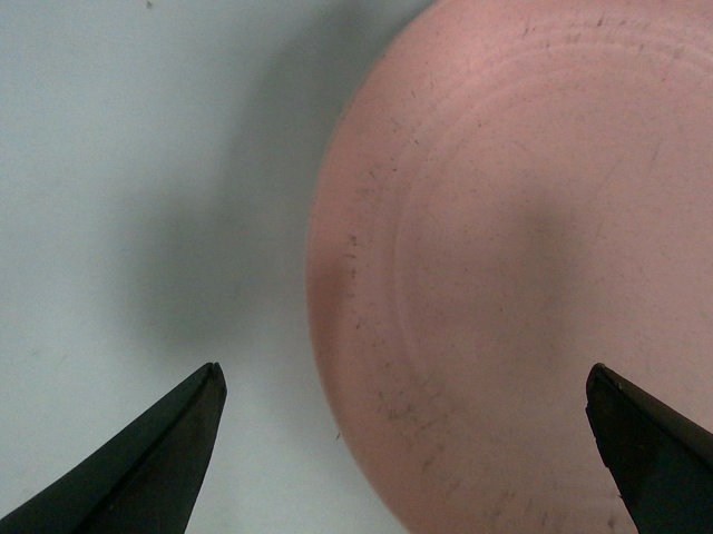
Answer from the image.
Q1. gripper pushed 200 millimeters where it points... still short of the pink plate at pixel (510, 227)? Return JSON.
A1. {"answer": false}

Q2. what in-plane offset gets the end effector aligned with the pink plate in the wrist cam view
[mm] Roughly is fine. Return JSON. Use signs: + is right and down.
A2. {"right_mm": 47, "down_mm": -4}

